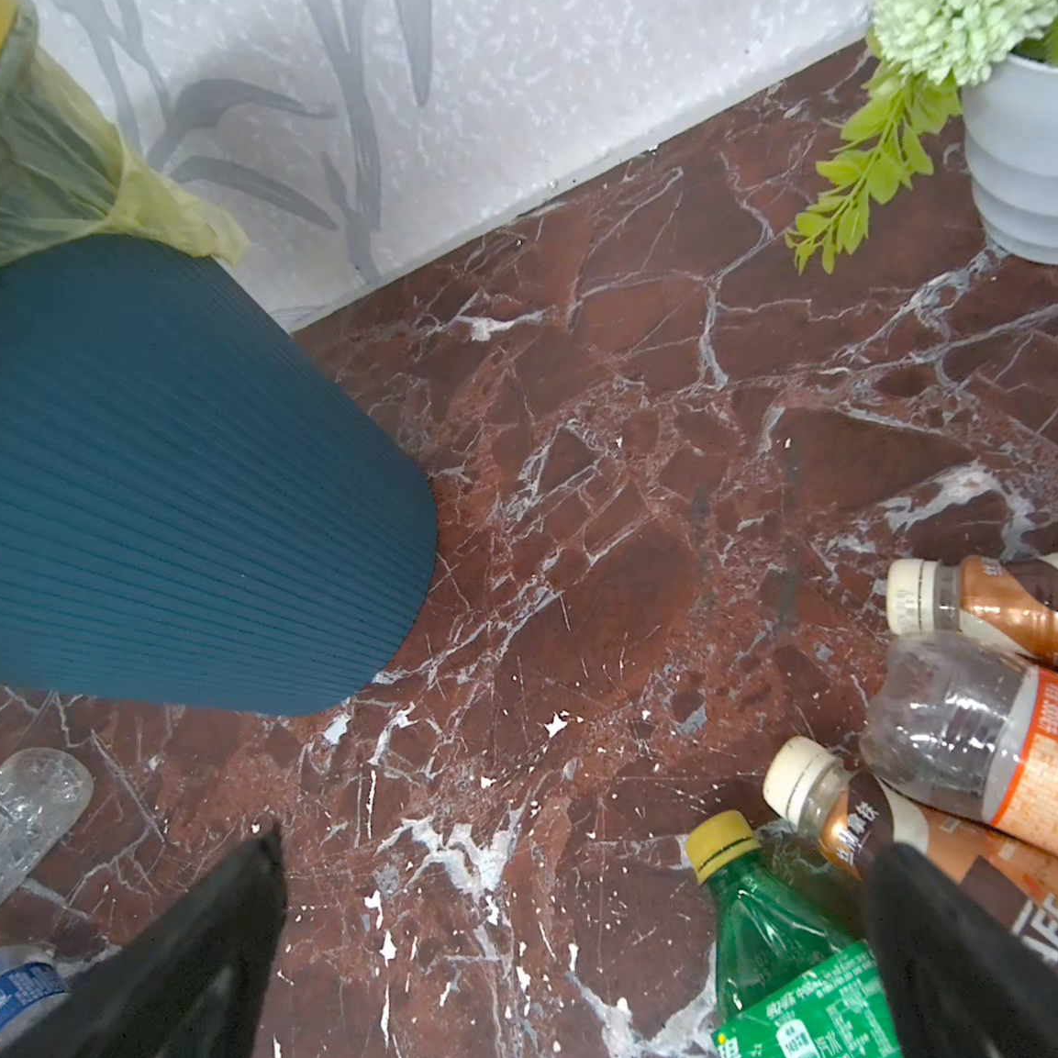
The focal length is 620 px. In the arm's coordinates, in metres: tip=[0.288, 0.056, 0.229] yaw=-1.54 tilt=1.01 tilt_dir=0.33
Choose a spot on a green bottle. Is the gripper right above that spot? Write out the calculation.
Green bottle: at (777, 943)
Going straight down, the gripper lands at: (783, 863)
Gap right in the image ≈ -0.002 m
Gap up in the image ≈ -0.025 m
Image right, in the arm's axes = (cos(yaw), sin(yaw)) = (cos(-1.54), sin(-1.54)) = (0.031, -1.000)
Image up, in the arm's axes = (-sin(yaw), cos(yaw)) = (1.000, 0.031)
Move = gap right * image right + gap up * image up = -0.002 * (0.031, -1.000) + (-0.025) * (1.000, 0.031) = (-0.025, 0.001) m
Target = tip + move = (0.288, 0.056) + (-0.025, 0.001) = (0.263, 0.057) m
Length of the move = sqrt((-0.025)^2 + 0.001^2) = 0.025 m
Lined up (within 0.02 m)? 0.025 >= 0.02, so no
